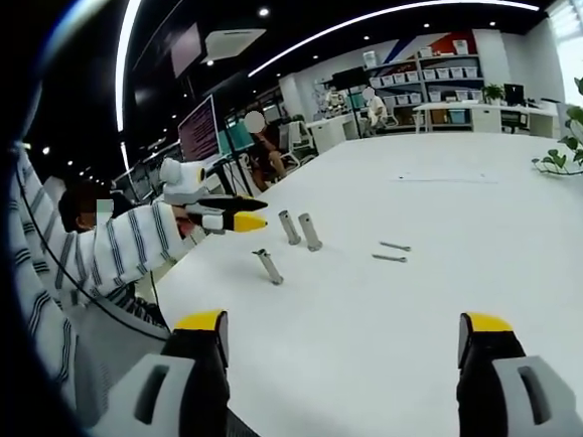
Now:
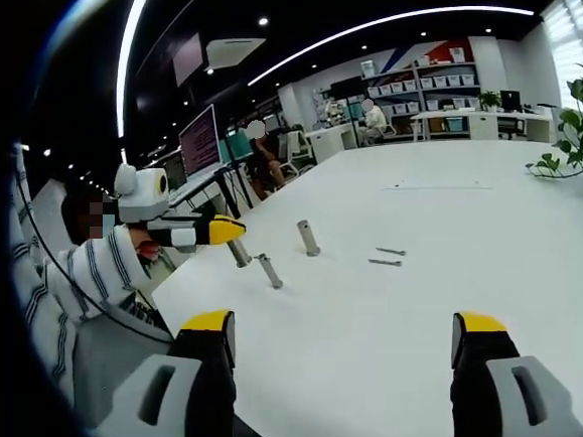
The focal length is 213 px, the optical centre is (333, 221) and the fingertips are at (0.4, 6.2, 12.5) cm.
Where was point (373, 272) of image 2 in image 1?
[376, 268]
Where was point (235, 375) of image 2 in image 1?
[227, 374]
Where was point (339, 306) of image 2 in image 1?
[342, 304]
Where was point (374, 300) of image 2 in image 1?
[378, 298]
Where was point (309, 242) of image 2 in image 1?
[311, 236]
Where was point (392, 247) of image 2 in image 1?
[396, 242]
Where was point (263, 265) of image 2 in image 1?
[263, 260]
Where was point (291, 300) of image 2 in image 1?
[292, 296]
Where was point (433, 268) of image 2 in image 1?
[438, 264]
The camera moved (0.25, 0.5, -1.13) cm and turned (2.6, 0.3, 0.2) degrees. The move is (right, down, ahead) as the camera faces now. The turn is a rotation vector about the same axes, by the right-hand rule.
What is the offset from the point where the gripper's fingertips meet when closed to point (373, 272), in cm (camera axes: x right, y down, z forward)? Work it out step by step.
Match in image 1: (376, 268)
Lens distortion: small
With the camera's turn undone = (376, 268) rotated by (-2.6, -0.3, -0.2) degrees = (375, 278)
Shift in y = 278 - 272 = 6 px, too small to triangulate
Estimated depth ≈ 30.1 cm
Right of the camera ≈ 5.8 cm
Down from the camera ≈ 7.5 cm
Offset = (right, down, depth) - fingertips = (5.8, 7.5, 30.1) - (0.4, 6.2, 12.5) = (5.4, 1.3, 17.6) cm
Is that point where the fingertips would close? no
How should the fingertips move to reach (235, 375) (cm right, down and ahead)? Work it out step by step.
Match in image 1: (227, 374)
Lens distortion: noticeable, but triangulation still works here
With the camera's turn undone = (227, 374) rotated by (-2.6, -0.3, -0.2) degrees = (222, 390)
Shift in y = 390 - 375 = 15 px
Pixels from centre = 390 - 221 = 169 px
Depth = (focal length × move down - pixels from centre × move ahead) / shift = (213 × 0.5 - 169 × (-1.13)) / 15 = (106.5 - (-190.97)) / 15 = 297.47 / 15 = 19.8 cm
Right of the camera ≈ -12.6 cm
Down from the camera ≈ 19.7 cm
Offset = (right, down, depth) - fingertips = (-12.6, 19.7, 19.8) - (0.4, 6.2, 12.5) = (-13.0, 13.5, 7.3) cm
Is that point where the fingertips would close? no
